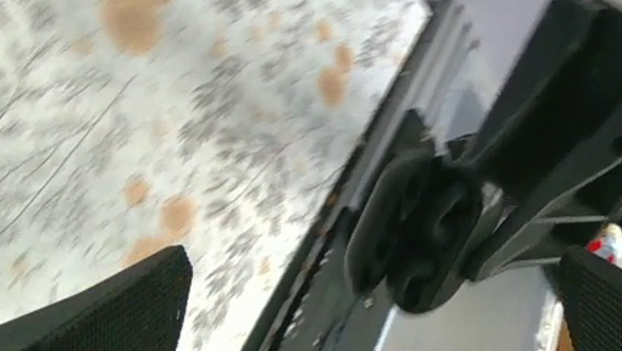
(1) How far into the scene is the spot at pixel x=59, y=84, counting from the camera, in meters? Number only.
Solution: 0.41
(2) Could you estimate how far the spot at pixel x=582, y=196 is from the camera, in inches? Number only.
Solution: 10
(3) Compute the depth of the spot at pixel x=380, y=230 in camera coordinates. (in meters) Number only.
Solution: 0.22
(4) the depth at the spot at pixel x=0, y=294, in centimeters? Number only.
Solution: 37
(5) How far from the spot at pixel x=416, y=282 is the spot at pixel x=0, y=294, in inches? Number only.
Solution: 10
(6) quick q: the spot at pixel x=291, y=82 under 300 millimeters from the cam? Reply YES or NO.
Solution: NO
